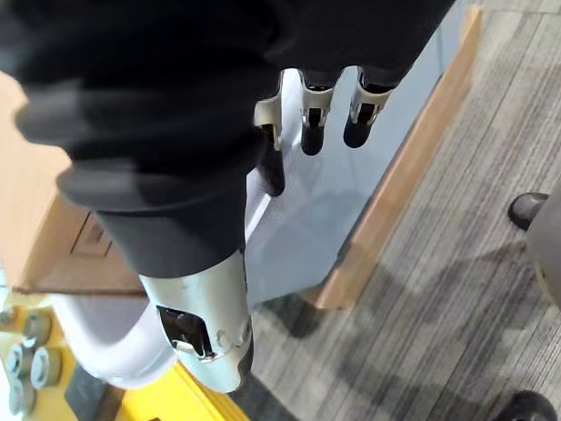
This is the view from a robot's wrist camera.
Looking through the camera, the surface at (346, 317) is about 564 mm away.
The 3D distance between the surface at (524, 75) and the surface at (415, 300) comes to 465 mm.
The surface at (164, 5) is at a depth of 39 mm.
In this photo, of the surface at (139, 274) and the surface at (541, 195), the more distant one is the surface at (541, 195).
The surface at (415, 300) appears at a camera distance of 517 mm.
The surface at (524, 75) appears at a camera distance of 527 mm.
The camera sees the surface at (488, 132) at a depth of 531 mm.
